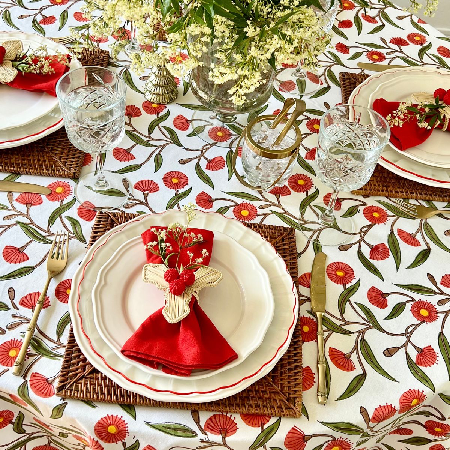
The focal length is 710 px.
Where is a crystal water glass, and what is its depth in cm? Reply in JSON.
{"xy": [95, 130], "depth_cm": 92.4}
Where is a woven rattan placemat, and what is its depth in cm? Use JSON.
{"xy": [245, 401], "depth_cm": 81.6}
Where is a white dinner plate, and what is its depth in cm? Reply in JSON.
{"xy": [180, 384], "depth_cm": 80.4}
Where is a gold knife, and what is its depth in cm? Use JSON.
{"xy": [319, 315], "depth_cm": 89.5}
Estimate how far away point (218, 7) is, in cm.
81.9
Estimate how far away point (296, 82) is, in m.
1.201
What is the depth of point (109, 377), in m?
0.799
